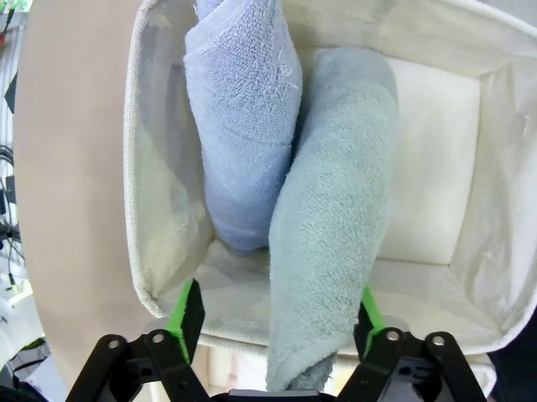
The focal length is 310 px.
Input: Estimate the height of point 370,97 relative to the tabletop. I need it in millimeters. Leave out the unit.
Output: 98
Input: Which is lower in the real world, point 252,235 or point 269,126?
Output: point 252,235
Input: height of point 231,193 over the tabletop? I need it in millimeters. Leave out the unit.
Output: 82
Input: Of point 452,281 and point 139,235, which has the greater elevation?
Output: point 139,235
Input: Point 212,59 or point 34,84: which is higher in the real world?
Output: point 212,59
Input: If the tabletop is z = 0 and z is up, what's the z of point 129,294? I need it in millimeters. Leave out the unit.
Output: 0
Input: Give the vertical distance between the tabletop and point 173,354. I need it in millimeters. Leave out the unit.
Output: 221
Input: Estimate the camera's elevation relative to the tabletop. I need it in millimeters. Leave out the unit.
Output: 287
